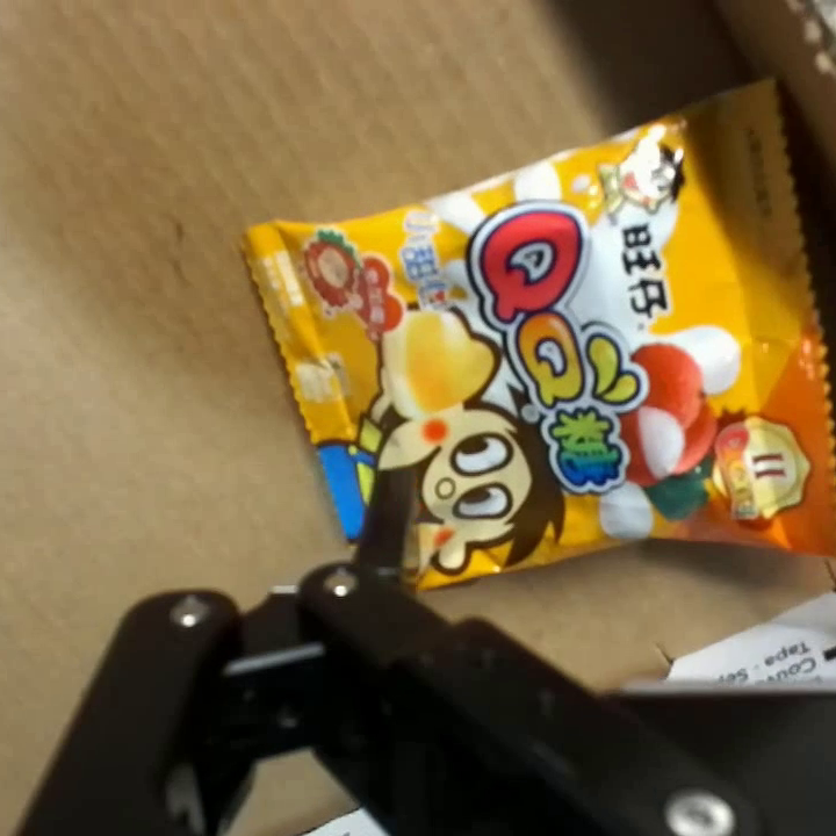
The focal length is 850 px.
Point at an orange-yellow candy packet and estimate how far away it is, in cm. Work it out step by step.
Position in the image: (549, 329)
Endpoints: (302, 412), (815, 316)
Size in pixels = sqrt((815 - 302)^2 + (412 - 316)^2) = 522 px
Physical size ≈ 11.2 cm
Depth = focal length * physical size / size in pixels = 850 * 11.2 / 522 = 18.2 cm
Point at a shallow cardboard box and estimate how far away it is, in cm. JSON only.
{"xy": [28, 451], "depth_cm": 21.8}
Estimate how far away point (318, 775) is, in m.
0.24
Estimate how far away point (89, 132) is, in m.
0.19
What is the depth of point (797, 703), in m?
0.10
